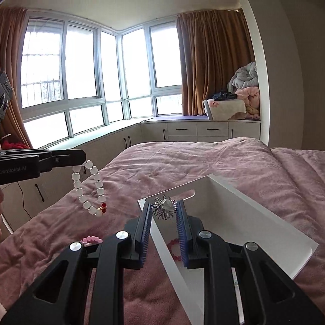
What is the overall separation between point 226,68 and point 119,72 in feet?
5.825

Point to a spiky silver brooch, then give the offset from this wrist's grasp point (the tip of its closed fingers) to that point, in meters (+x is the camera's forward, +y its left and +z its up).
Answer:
[164, 207], offset (-0.010, 0.001, 0.004)

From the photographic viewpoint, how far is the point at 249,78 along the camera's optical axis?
1389 millimetres

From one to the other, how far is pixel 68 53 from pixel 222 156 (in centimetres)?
212.8

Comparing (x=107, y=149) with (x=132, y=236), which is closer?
(x=132, y=236)

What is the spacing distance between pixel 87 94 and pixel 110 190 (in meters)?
1.867

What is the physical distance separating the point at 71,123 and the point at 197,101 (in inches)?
65.64

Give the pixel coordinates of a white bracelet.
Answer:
[90,190]

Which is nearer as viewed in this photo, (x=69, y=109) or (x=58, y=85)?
(x=58, y=85)

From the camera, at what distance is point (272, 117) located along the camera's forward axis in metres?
1.043

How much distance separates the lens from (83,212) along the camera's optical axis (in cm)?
41.2

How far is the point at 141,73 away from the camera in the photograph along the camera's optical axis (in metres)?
2.270

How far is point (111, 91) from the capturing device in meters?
2.253

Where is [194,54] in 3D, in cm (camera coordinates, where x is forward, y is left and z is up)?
(171.0, -43.0, 149.4)

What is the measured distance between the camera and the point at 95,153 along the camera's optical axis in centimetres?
123.4

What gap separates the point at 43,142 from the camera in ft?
4.247

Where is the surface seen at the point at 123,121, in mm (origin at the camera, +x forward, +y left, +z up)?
(2309, 603, 652)

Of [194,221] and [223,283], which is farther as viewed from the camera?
[194,221]

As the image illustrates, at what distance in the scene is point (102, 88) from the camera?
198.3 centimetres
